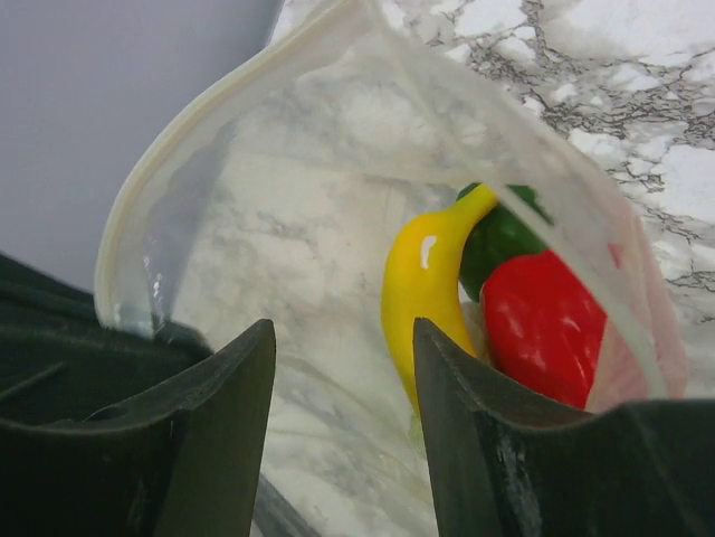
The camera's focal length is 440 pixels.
What's the remaining forward stroke to the red chili?
1.2 cm

In the left-right direction, how far is the yellow banana from the fingers?
right: 3.0 cm

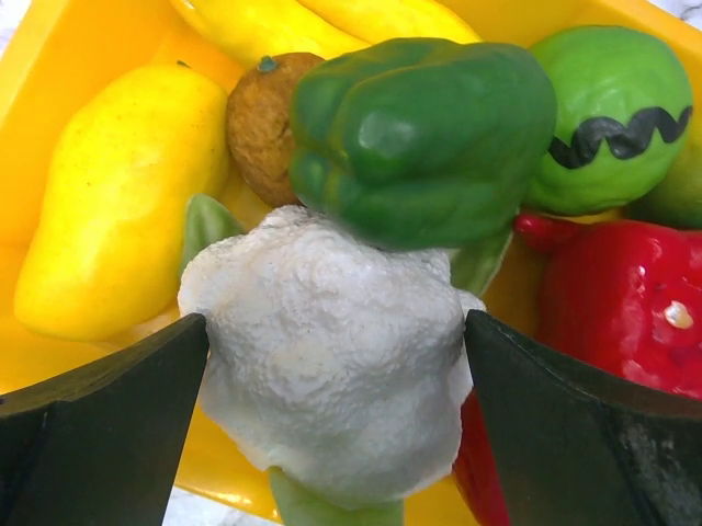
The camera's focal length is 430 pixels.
What's the remaining forward stroke to the yellow banana @ 374,21?
12.0 cm

In the left-right direction, how far is the yellow banana @ 374,21 from the fingers?
right: 1.6 cm

